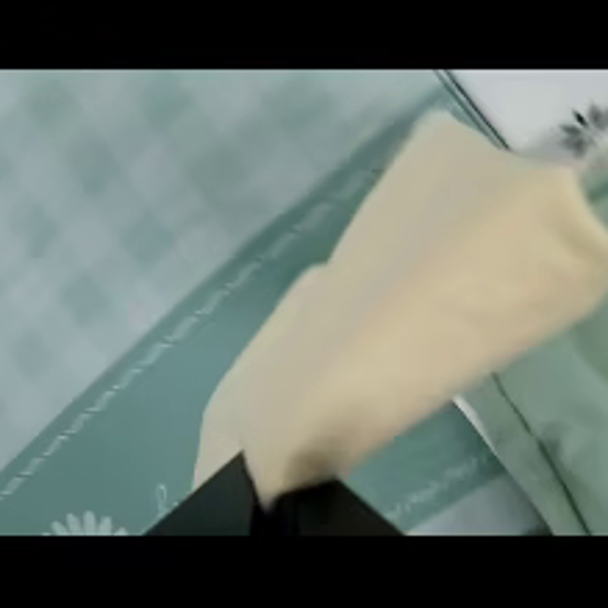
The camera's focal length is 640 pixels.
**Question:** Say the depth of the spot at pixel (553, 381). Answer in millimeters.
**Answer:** 449 millimeters

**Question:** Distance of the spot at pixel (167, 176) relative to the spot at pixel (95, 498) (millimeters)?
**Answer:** 302 millimeters

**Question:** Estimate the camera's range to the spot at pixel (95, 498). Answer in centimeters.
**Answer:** 57.5 centimeters

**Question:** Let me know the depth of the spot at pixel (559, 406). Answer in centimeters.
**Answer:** 44.9 centimeters

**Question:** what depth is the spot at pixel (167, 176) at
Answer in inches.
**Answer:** 21.1 inches

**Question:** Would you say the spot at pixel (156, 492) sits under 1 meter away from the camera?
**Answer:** yes

